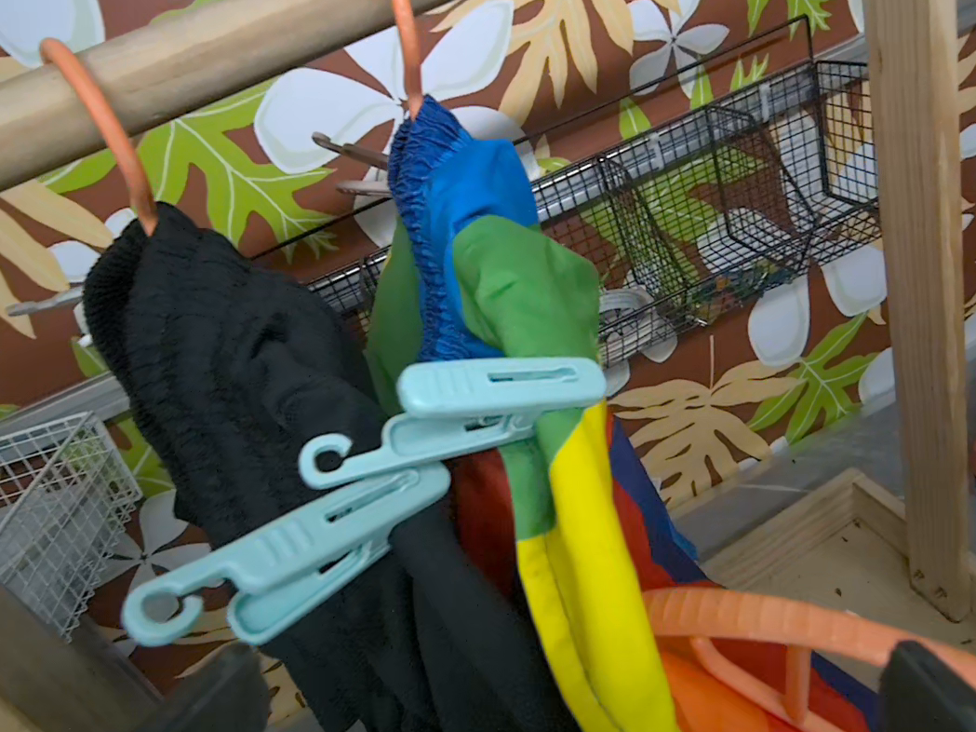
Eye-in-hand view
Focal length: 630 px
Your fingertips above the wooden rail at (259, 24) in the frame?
no
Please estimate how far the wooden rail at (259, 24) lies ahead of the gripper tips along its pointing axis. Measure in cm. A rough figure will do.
18
